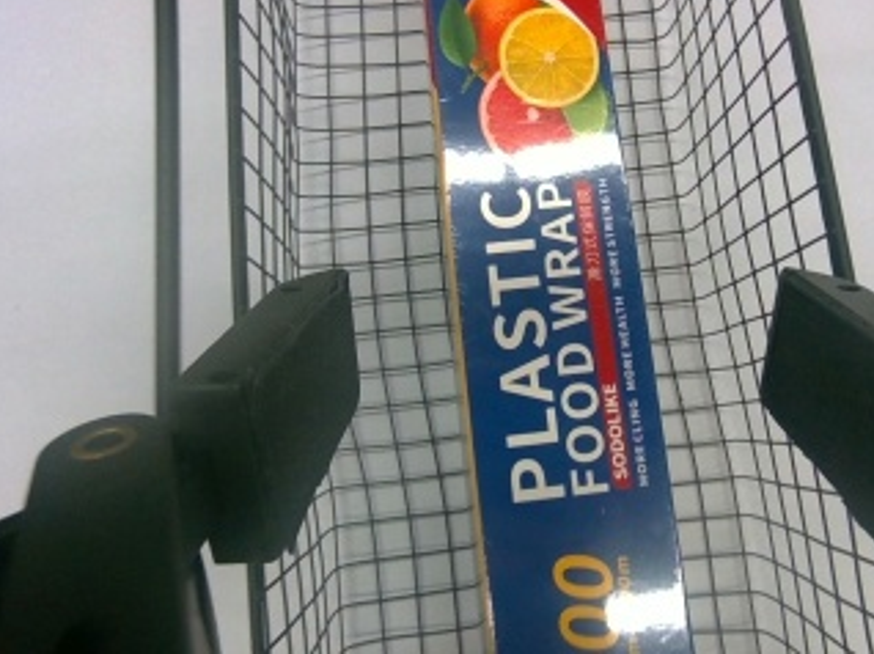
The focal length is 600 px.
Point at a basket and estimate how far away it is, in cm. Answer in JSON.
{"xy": [795, 586], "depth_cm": 20.8}
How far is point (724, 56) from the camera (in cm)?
23.6
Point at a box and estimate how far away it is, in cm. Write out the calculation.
Location: (567, 454)
Edges: (455, 336), (644, 312)
Apparent span = √((644 - 455)² + (336 - 312)²) = 191 px
Real span ≈ 5.1 cm
Distance = focal length × real span / apparent span = 600 × 5.1 / 191 = 16.0 cm
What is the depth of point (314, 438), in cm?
8.9
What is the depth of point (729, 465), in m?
0.214
